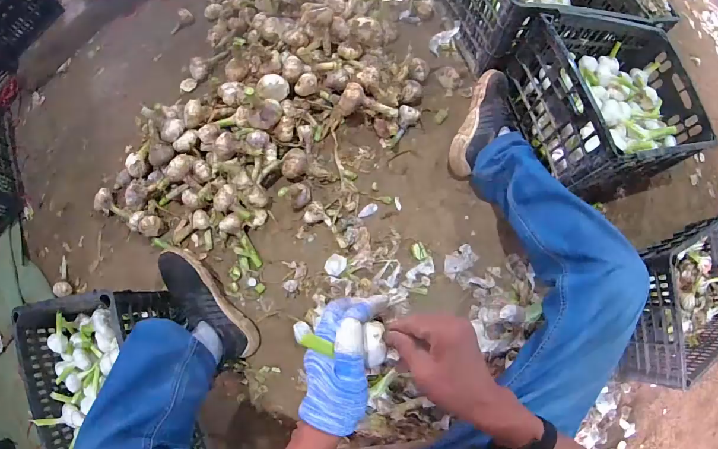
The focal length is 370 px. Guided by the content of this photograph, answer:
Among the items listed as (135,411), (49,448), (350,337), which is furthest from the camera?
(49,448)

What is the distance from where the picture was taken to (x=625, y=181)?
0.784 m

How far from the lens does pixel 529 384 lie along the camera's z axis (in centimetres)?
40.7

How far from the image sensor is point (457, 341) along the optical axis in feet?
0.999

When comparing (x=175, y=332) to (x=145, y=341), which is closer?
(x=145, y=341)

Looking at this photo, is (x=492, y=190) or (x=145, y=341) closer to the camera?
(x=145, y=341)

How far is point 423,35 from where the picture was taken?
0.820 meters

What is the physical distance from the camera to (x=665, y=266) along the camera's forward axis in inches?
20.29

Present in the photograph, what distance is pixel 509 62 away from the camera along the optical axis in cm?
70.5

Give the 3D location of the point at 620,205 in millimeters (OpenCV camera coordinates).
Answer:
(699, -56, 790)

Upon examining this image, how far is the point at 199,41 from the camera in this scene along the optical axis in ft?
2.709

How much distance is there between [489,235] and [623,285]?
1.126ft

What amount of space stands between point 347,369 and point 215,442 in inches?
21.83

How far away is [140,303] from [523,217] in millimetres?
688

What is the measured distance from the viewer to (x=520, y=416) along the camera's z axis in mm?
291

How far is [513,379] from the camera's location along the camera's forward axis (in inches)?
16.93

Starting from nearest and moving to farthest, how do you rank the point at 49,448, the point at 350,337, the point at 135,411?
1. the point at 350,337
2. the point at 135,411
3. the point at 49,448

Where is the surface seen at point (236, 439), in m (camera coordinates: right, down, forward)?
(-0.251, 0.453, 0.640)

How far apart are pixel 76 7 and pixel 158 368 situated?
1.143 metres

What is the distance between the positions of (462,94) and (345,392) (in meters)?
0.693

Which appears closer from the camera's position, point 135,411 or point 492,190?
point 135,411

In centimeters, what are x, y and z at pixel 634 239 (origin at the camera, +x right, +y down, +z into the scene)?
(72.6, 3.2, 75.4)

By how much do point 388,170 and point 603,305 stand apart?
0.493m
